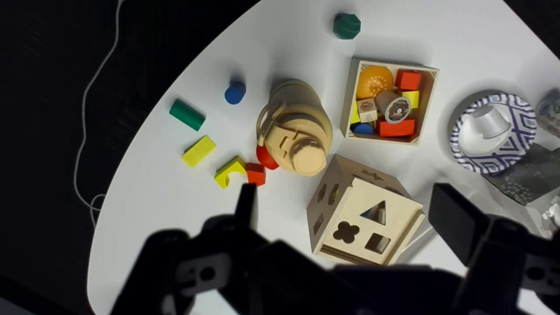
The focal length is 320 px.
Looking at this photo, what's the depth of the wooden shape box at (371,219)? Measure in inches.
Roughly 21.4 in.
Looking at this photo, what's the depth of point (181,114)? Measure in inches.
Roughly 22.5 in.
Looking at this photo, what's the depth of point (288,156)? Measure in inches.
Roughly 14.7 in.
Looking at this photo, what's the depth of point (88,236)? Measure in inches.
Roughly 64.7 in.
Looking at this photo, what's the depth of point (446,267)? Measure in inches.
Roughly 27.8 in.
